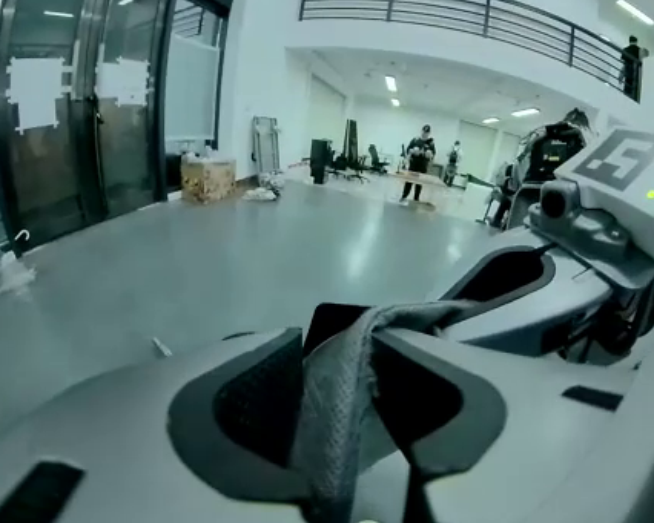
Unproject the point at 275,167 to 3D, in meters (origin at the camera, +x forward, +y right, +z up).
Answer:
(3.822, -0.926, 1.630)

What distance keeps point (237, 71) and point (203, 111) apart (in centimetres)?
69.8

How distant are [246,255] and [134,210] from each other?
1583 mm

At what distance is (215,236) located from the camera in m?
2.102

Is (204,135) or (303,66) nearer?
(204,135)

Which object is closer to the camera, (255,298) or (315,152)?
(255,298)

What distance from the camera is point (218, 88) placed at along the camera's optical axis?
2461 mm

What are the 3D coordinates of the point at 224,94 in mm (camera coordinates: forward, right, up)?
(2493, -1427, 2201)

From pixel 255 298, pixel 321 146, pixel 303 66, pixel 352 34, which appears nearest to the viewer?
pixel 255 298

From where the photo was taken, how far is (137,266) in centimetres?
157.5

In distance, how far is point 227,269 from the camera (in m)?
1.733

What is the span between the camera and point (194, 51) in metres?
1.866

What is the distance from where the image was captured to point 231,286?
5.220 ft

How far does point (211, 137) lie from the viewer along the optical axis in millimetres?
2766

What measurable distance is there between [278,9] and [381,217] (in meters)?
3.626

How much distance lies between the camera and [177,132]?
2255mm

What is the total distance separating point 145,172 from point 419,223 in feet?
11.531

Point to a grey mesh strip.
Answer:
(340, 416)
